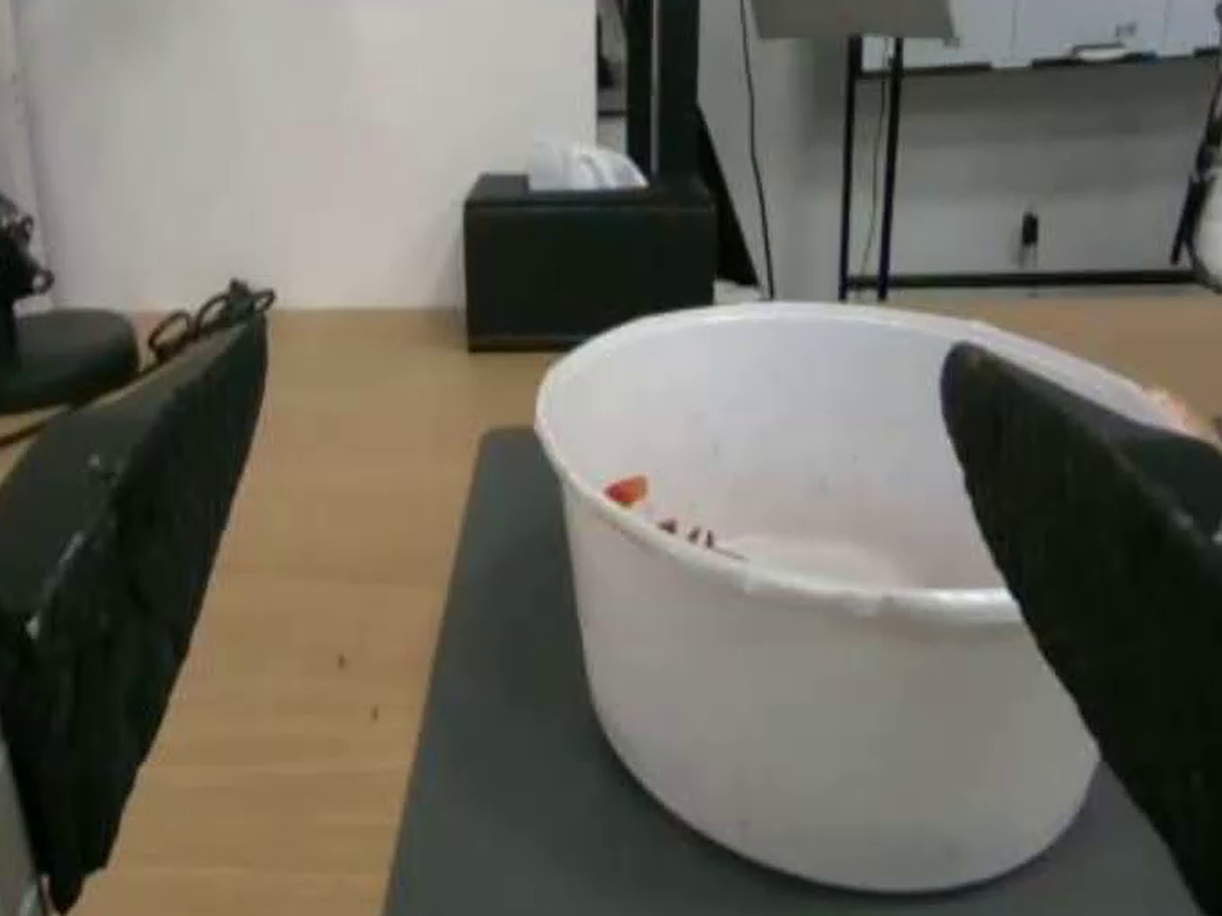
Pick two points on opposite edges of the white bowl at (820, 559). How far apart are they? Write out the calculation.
Physical size ≈ 22.0 cm
Edges: (766, 864), (865, 310)
Size in the image = √((865 − 766)² + (864 − 310)²) = 563 px
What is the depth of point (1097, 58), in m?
2.663
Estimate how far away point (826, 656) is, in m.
0.236
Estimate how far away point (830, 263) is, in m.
3.042
